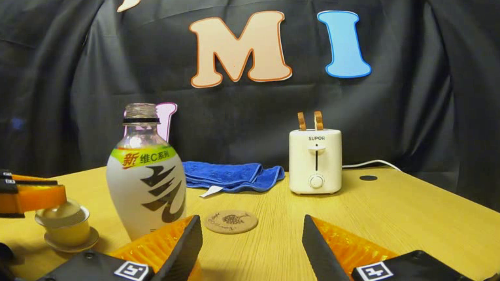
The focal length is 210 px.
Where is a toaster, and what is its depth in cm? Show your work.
Position in the image: (316, 161)
Opposite edges: (288, 153), (342, 152)
Apparent span = √((342 - 288)² + (153 - 152)²) = 54 px
True span ≈ 14.2 cm
Distance = focal length · true span / apparent span = 210 · 14.2 / 54 = 55.2 cm
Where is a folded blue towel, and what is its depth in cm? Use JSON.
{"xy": [232, 174], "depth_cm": 63.1}
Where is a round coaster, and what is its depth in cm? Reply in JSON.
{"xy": [231, 221], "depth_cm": 36.1}
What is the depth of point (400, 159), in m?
0.776
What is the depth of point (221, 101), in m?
0.847
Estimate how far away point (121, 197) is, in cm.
12.6
